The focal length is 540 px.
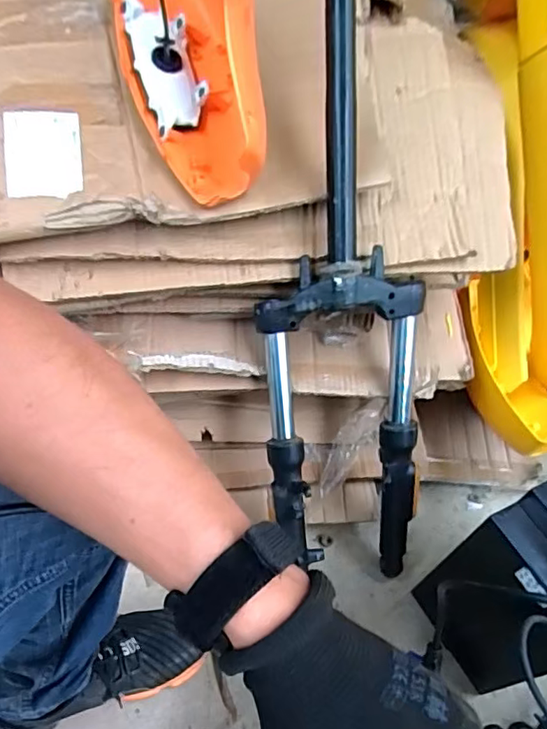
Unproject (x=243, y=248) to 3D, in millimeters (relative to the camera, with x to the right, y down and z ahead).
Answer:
(-35, -98, 613)

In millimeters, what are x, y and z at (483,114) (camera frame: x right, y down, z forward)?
(212, -231, 709)

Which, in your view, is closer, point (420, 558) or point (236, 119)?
point (236, 119)

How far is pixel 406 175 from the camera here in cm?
68.6

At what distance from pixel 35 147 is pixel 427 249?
395 millimetres

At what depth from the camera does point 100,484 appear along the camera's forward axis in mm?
211

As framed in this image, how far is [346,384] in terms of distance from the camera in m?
0.656

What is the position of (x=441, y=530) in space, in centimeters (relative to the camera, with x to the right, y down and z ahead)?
(24.3, 25.1, 77.9)

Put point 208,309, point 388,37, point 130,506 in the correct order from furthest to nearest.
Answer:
point 388,37
point 208,309
point 130,506

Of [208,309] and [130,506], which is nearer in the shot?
[130,506]

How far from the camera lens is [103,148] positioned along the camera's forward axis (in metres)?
0.592

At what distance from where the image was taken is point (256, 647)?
7.30 inches

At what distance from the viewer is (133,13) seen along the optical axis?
631 millimetres

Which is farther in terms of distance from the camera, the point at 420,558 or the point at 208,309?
the point at 420,558

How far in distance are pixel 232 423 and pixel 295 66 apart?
0.380m

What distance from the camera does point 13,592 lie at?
29.0cm

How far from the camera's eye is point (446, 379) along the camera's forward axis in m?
0.700

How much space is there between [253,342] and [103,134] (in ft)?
0.804

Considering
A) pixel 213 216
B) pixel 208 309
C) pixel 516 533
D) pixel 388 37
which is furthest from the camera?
pixel 388 37

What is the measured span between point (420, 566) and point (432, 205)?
440 mm

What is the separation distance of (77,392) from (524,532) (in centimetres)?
46.0

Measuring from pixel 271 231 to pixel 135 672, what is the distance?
492 mm

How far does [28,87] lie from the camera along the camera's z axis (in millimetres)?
603
